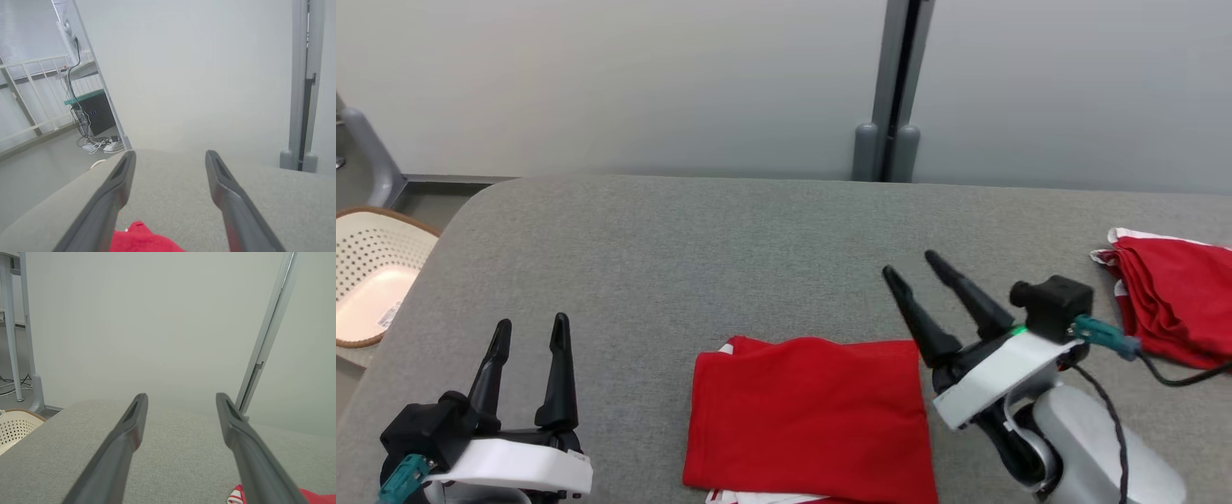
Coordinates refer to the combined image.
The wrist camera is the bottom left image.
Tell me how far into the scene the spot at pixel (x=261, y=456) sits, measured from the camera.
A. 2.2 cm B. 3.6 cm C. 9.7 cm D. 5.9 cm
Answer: D
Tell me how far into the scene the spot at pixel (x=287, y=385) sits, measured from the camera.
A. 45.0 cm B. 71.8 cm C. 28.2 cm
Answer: B
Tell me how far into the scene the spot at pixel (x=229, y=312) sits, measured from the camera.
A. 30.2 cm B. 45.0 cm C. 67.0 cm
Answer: C
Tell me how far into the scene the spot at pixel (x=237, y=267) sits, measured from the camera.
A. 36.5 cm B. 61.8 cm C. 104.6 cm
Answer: B
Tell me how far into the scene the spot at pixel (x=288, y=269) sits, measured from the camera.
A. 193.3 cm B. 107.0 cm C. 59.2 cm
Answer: C
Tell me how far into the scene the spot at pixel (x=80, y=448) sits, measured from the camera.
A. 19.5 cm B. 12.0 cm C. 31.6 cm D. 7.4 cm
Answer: C
